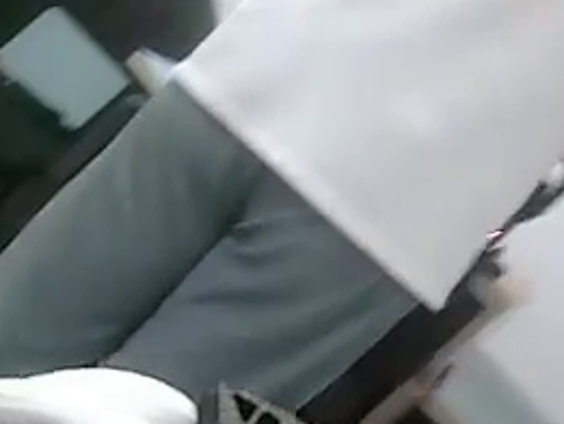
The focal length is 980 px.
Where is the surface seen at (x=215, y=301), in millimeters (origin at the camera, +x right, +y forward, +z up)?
(-64, 926, -85)

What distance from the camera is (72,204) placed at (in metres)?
0.974

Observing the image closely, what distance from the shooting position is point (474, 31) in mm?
860

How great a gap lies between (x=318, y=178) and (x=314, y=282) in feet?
0.315

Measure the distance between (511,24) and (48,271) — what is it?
49.1cm

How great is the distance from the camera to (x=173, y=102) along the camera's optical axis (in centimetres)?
94.2

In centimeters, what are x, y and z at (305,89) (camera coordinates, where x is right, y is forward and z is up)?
(2.1, 89.4, 11.1)

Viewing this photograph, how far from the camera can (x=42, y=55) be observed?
190.5 centimetres

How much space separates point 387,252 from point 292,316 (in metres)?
0.107

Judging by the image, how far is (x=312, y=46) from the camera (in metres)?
0.893

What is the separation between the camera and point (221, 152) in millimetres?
919

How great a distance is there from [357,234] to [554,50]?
0.231m

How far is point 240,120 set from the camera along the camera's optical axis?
35.86 inches

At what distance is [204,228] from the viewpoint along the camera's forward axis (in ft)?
3.085

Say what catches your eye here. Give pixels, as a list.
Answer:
- white cable (33,409)
